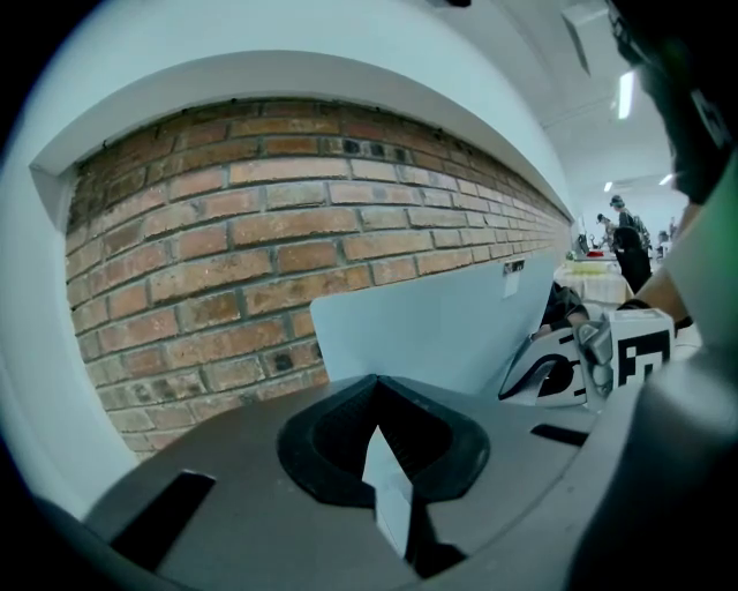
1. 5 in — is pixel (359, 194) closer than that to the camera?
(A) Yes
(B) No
(B) No
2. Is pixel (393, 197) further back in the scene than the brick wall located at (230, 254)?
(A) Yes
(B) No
(A) Yes
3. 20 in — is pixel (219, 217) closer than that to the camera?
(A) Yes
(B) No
(A) Yes
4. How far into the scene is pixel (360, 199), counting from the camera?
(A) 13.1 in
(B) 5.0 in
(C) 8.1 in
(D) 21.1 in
(A) 13.1 in
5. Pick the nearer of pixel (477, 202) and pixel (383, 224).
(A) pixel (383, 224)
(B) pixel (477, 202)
(A) pixel (383, 224)
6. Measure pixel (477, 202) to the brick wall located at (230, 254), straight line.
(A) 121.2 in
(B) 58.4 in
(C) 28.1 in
(C) 28.1 in
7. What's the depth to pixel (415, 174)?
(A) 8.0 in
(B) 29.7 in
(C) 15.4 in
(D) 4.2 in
(C) 15.4 in
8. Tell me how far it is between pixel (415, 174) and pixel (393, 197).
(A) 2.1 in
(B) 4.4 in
(B) 4.4 in
